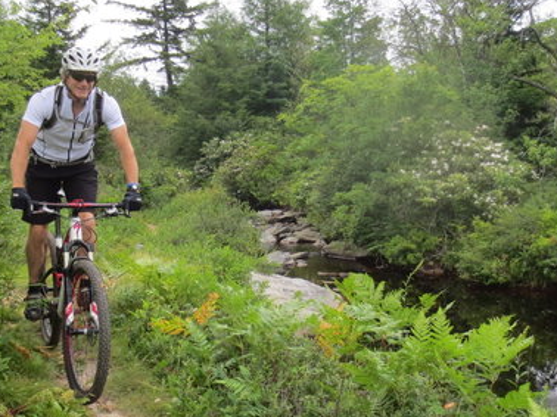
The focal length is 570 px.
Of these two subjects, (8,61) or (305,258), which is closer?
(8,61)

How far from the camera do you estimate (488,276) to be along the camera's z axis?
14347mm

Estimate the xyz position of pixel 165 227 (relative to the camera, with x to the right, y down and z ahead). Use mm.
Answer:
(-2914, 486, 14563)

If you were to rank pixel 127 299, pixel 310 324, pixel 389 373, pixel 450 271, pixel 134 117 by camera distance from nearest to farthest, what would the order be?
pixel 389 373, pixel 310 324, pixel 127 299, pixel 450 271, pixel 134 117

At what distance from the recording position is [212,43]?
2899cm

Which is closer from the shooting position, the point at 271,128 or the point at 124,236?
the point at 124,236

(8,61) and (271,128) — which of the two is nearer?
(8,61)

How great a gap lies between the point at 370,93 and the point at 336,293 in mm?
15570

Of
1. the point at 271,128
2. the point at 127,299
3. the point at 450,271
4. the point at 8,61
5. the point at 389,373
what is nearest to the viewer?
the point at 389,373

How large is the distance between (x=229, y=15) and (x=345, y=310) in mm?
32527

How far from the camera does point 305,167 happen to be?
23596 millimetres

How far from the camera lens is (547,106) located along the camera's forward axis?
2320cm

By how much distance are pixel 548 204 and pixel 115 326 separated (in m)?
13.3

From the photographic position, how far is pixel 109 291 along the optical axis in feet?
19.7

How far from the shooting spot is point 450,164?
55.3 ft

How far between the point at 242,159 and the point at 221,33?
8.26 meters

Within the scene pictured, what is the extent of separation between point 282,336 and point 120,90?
1866 centimetres

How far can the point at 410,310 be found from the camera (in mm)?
4037

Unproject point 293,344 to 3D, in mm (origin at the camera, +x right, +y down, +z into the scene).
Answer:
(99, 944, 4032)

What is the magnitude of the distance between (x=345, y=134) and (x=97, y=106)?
1532 cm

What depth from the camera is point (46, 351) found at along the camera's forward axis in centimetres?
444

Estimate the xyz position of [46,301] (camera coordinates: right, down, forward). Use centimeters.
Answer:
(-182, 72, 440)

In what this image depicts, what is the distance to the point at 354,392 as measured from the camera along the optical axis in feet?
11.4
